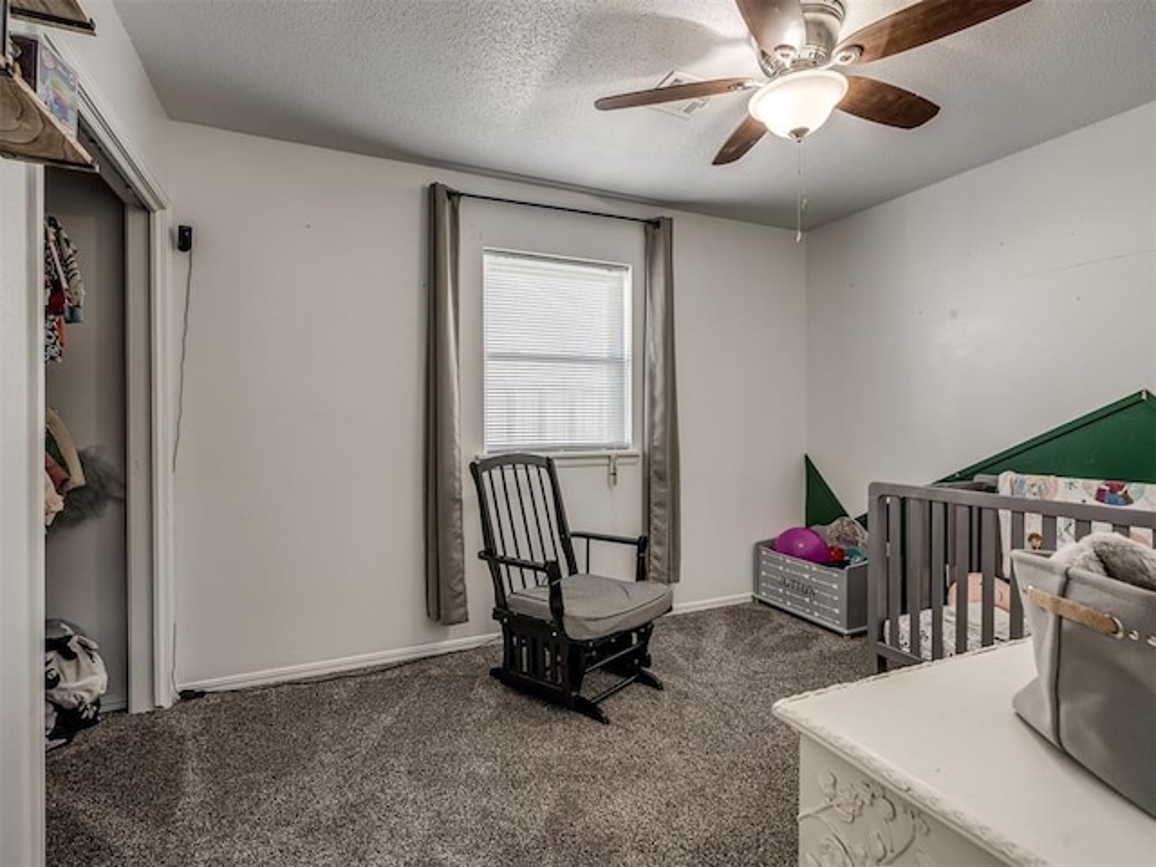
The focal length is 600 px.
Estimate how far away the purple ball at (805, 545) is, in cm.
352.5
